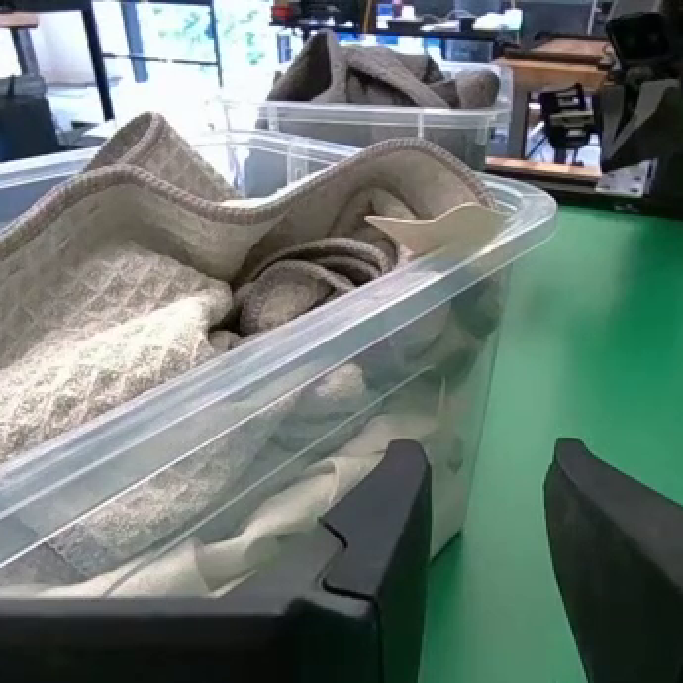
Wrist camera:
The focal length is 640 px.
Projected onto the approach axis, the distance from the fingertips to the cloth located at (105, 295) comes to 82 mm.
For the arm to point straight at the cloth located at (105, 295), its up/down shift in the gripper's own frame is 11 mm up.
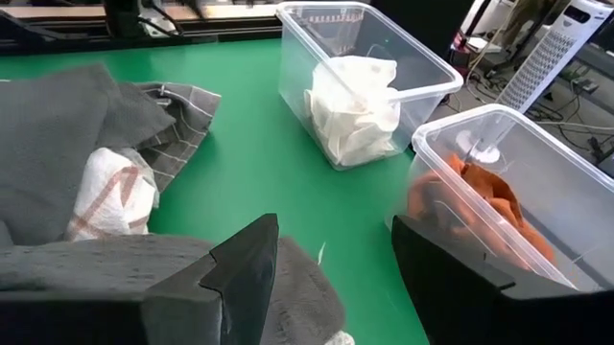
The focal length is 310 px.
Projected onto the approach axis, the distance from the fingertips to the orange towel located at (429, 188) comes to 207 mm.
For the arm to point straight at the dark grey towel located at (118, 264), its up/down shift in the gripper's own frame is 69 mm down.
